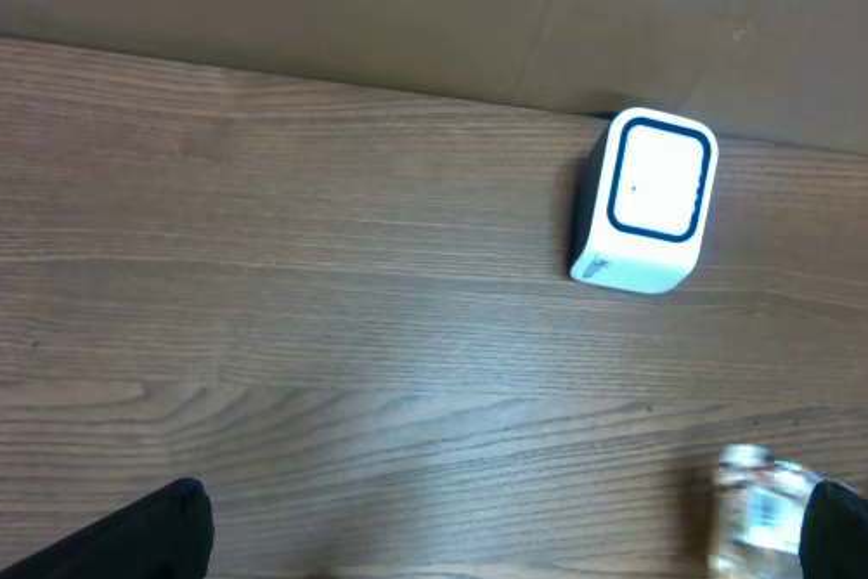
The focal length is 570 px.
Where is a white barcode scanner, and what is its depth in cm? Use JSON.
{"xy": [645, 184], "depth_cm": 41.7}
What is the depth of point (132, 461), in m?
0.370
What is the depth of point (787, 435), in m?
0.476
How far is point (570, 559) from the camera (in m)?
0.414
